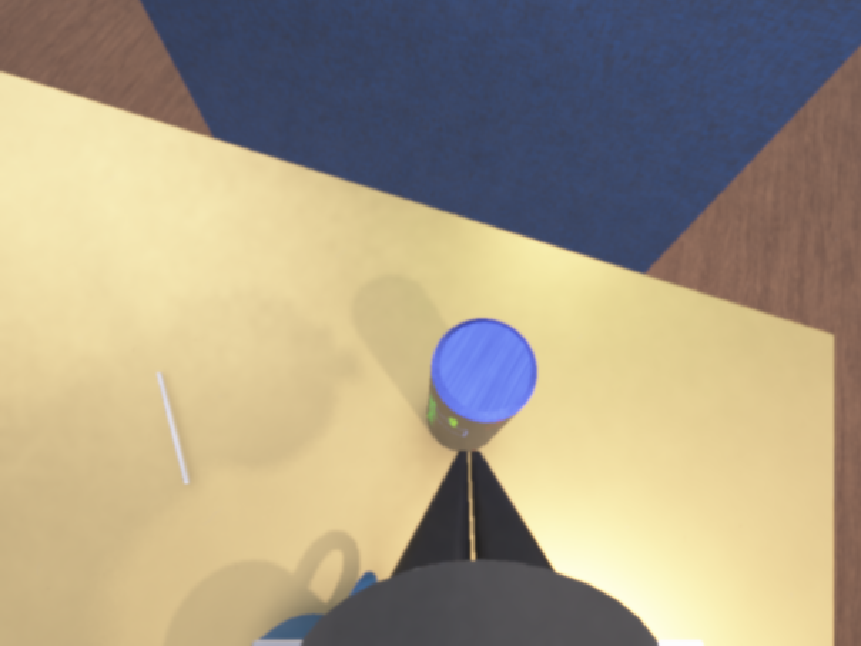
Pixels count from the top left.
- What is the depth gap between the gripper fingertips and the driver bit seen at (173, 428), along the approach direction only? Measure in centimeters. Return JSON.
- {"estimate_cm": 14.4}
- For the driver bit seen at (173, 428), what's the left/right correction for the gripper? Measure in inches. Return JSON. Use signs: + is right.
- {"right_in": -7.9}
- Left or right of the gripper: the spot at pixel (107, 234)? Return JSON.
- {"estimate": "left"}
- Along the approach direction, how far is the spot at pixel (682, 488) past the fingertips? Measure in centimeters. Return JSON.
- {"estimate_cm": 14.0}
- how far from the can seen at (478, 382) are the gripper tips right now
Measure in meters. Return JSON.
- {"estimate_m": 0.064}
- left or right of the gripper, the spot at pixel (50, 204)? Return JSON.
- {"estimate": "left"}
